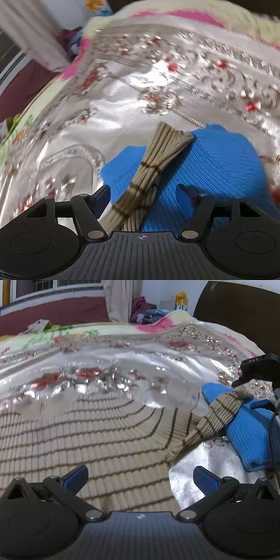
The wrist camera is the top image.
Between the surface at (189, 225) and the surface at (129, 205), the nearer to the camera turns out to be the surface at (189, 225).
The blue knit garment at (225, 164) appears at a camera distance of 15.4 centimetres.
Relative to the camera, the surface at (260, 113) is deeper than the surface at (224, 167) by 4.1 centimetres.
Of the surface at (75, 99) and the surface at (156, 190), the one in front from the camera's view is the surface at (156, 190).
